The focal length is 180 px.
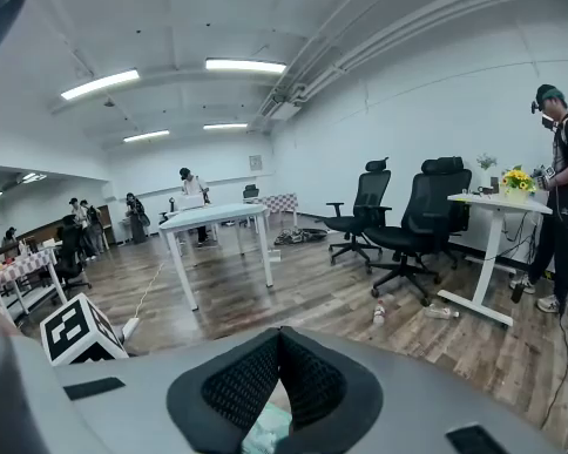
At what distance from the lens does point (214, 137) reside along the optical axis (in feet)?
18.313

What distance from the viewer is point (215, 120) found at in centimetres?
478.1

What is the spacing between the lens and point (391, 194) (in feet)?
8.743

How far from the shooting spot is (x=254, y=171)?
253.29 inches

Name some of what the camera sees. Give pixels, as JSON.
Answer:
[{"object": "dustpan", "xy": [266, 435]}]

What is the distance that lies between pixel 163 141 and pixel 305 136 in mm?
4515

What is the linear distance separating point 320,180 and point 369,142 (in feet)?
5.368

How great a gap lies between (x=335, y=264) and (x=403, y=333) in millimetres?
1106

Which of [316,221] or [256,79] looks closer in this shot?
[256,79]

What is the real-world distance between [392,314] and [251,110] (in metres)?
6.044

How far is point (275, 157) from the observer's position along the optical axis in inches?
255.28

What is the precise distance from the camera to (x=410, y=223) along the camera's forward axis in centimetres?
143.5

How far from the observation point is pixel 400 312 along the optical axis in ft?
3.350

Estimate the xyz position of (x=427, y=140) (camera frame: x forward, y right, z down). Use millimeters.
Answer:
(1912, 1936, -1199)

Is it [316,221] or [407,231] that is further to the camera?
[316,221]

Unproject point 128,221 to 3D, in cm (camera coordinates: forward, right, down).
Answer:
(463.5, -504.3, -26.8)

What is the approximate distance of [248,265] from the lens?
216.6 centimetres
